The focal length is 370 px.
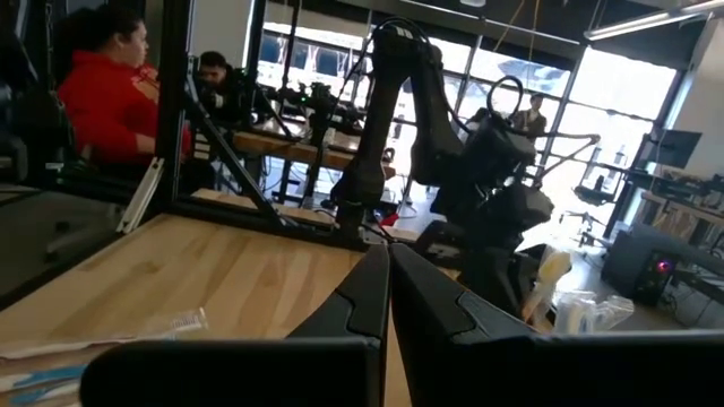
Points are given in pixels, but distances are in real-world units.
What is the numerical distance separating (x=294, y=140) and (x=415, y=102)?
130.6cm

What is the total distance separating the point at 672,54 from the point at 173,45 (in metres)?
4.918

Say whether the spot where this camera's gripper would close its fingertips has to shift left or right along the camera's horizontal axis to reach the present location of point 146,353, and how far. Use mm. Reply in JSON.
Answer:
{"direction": "left", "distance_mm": 30}

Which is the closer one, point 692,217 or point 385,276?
point 385,276

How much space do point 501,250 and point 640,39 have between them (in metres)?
4.725

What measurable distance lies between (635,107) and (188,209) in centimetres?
475.7

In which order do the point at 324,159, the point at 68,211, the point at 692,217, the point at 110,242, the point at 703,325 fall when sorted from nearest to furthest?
1. the point at 110,242
2. the point at 68,211
3. the point at 324,159
4. the point at 703,325
5. the point at 692,217

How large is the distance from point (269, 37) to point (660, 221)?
3.915 m

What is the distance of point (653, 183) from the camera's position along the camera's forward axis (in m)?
3.453

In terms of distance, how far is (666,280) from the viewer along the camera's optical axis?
279.1 centimetres

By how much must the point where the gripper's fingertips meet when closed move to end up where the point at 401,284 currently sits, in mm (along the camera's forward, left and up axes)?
(-21, 1, -2)

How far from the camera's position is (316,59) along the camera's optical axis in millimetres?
4091

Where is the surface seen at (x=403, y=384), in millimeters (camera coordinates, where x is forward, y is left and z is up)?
(410, -48, -207)

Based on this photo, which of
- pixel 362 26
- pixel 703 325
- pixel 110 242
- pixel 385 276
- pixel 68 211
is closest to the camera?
pixel 385 276

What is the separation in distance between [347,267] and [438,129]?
302 millimetres

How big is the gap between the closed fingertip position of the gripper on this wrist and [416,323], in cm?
3.2

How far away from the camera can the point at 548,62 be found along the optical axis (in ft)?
13.243

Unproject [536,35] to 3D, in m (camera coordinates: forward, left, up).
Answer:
(3.997, -1.937, 1.805)

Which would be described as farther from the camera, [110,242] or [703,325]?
[703,325]

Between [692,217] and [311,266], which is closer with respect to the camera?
[311,266]

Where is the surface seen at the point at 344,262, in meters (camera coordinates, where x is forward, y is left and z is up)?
(0.672, 0.029, -0.115)

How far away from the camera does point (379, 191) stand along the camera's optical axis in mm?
721

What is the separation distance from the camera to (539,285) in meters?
0.417

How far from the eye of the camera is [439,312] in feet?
0.218

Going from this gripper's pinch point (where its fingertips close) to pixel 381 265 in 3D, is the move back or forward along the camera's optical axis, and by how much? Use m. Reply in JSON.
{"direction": "back", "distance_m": 0.021}

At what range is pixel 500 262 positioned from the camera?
398 mm

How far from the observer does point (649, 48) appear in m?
3.805
